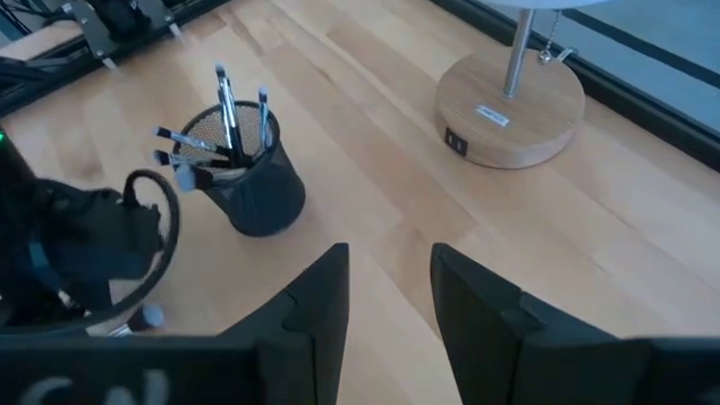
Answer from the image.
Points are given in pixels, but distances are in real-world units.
distance point 704,335 to point 347,136 = 35.0 cm
point 524,269 vs point 112,214 nearer camera = point 112,214
point 347,136 vs point 150,298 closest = point 150,298
3D distance between point 60,68 and point 591,244 = 70.1 cm
